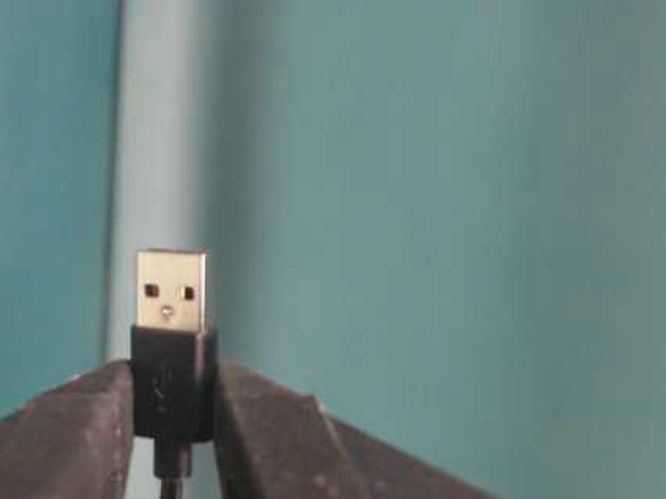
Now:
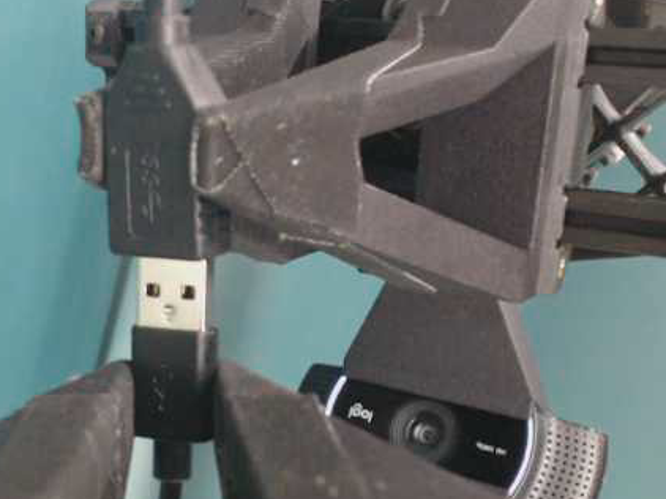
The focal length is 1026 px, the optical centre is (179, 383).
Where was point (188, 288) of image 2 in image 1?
moved
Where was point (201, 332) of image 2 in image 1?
moved
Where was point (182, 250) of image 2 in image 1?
moved
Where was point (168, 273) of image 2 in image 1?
moved
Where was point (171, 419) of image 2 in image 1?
moved
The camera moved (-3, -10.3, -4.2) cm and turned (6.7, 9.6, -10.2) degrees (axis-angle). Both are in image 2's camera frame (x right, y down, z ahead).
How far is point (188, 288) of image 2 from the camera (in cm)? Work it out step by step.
Match in image 1: it moved, so can't triangulate
Depth ≈ 15.6 cm
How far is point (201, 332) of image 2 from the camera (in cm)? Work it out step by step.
Match in image 1: it moved, so can't triangulate
Depth ≈ 15.6 cm
